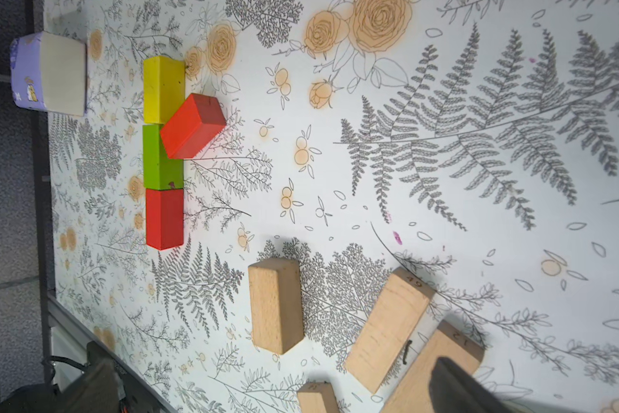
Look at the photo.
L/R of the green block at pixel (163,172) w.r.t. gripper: left
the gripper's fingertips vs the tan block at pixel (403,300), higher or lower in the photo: lower
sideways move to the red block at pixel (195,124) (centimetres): 7 left
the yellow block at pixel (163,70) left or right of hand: left
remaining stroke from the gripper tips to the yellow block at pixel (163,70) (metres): 0.26
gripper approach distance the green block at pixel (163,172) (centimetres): 23
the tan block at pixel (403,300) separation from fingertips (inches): 5
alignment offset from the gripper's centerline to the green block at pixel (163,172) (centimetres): 11 left / 4 down
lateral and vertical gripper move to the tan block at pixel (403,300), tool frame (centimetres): 8 right / 5 down
